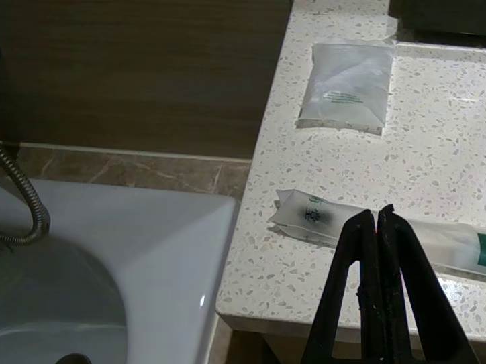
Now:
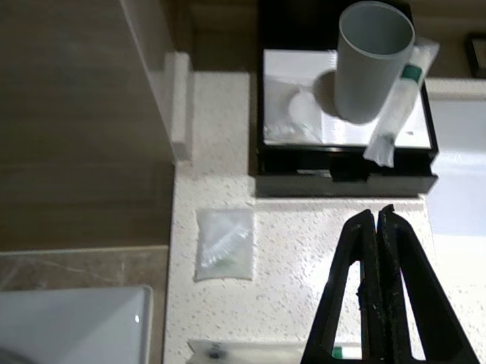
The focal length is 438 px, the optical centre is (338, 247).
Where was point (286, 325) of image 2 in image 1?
[429, 200]
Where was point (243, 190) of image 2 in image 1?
[380, 30]
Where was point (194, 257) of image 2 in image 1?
[302, 97]
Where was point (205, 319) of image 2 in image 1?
[305, 175]
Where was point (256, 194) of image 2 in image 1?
[397, 36]
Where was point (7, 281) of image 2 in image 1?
[96, 177]
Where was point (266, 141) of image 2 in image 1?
out of view
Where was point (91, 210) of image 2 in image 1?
[189, 84]
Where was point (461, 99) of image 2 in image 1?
out of view
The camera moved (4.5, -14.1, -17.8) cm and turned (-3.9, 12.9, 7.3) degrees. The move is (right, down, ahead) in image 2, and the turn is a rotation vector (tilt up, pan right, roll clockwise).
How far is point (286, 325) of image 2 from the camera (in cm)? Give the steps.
Same point in image 1: (429, 200)
Lens distortion: small
With the camera's turn undone = (429, 200) rotated by (3.9, -12.9, -7.3) degrees = (321, 166)
Parallax in y = 166 - 325 = -159 px
Pixels from centre = 166 - 247 = -81 px
Depth = (focal length · move down - pixels from centre · move ahead) / parallax = (438 · (-14.1) - (-81) · (-17.8)) / (-159) = (-6175.8 - 1441.8) / (-159) = -7617.6 / (-159) = 47.9 cm
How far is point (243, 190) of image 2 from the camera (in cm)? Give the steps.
Same point in image 1: (380, 30)
Lens distortion: small
With the camera's turn undone = (380, 30) rotated by (3.9, -12.9, -7.3) degrees = (249, -9)
Parallax in y = -9 - 190 = -199 px
Pixels from centre = -9 - 247 = -256 px
Depth = (focal length · move down - pixels from centre · move ahead) / parallax = (438 · (-14.1) - (-256) · (-17.8)) / (-199) = (-6175.8 - 4556.8) / (-199) = -10732.6 / (-199) = 53.9 cm
